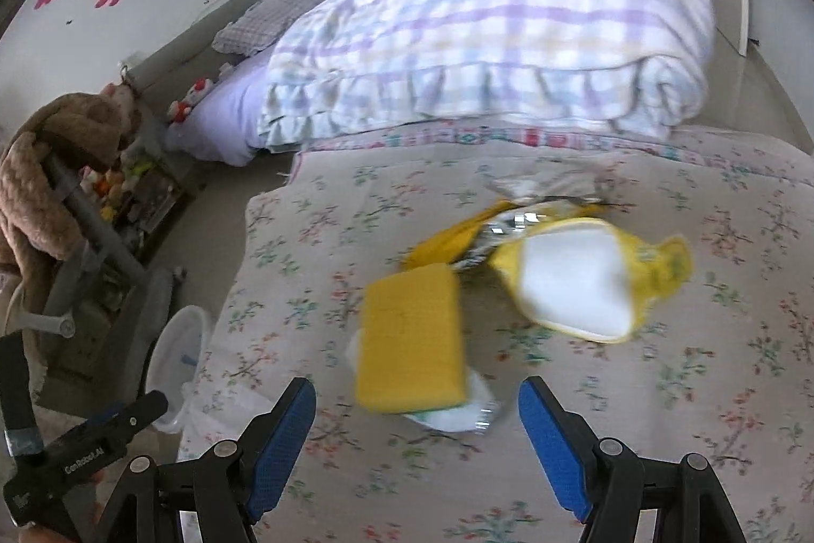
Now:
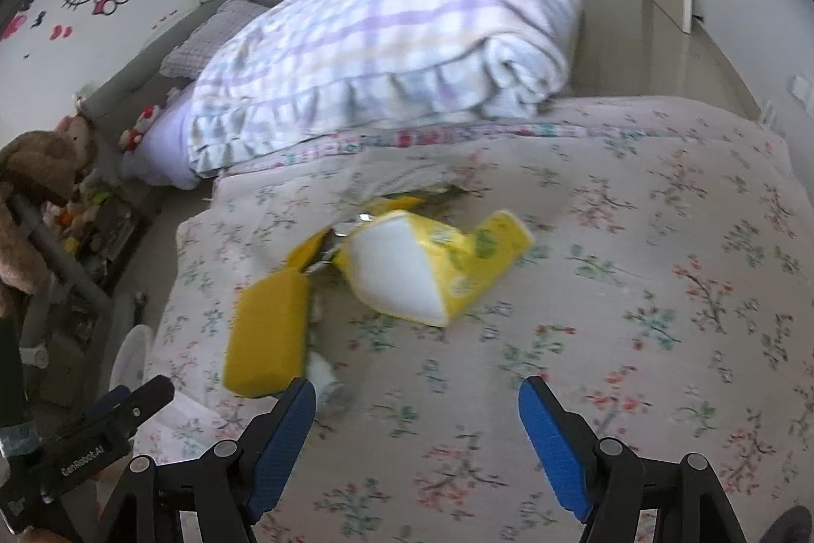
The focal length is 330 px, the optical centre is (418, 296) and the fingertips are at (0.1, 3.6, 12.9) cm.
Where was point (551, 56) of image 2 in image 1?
[702, 87]
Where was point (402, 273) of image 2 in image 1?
[582, 285]
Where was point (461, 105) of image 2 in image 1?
[603, 114]
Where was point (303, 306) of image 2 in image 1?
[457, 307]
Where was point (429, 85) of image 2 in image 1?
[574, 87]
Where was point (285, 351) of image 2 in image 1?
[445, 358]
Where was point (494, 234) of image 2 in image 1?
[682, 258]
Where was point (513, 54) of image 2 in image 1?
[672, 77]
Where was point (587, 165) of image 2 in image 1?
[712, 195]
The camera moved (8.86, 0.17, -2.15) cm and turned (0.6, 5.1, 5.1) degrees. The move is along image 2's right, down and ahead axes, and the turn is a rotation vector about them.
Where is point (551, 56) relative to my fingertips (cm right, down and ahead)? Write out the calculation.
Match in image 1: (702, 87)
Lens distortion: too large to triangulate
Depth ≈ 17.8 cm
Right of the camera ≈ 9.7 cm
Down from the camera ≈ -17.5 cm
Offset = (right, down, depth) − fingertips = (9.7, -17.5, 17.8) − (0.1, 3.6, 12.9) = (9.6, -21.1, 4.9) cm
Between the fingers? no
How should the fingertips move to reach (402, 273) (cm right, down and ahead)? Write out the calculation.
Match in image 1: (582, 285)
Lens distortion: too large to triangulate
Depth ≈ 18.4 cm
Right of the camera = (x − centre x) × depth / focal length = (402 − 418) × 18.4 / 330 = -0.9 cm
Down from the camera = (y − centre y) × depth / focal length = (273 − 296) × 18.4 / 330 = -1.3 cm
Offset = (right, down, depth) − fingertips = (-0.9, -1.3, 18.4) − (0.1, 3.6, 12.9) = (-1.0, -4.9, 5.5) cm
Between the fingers? no
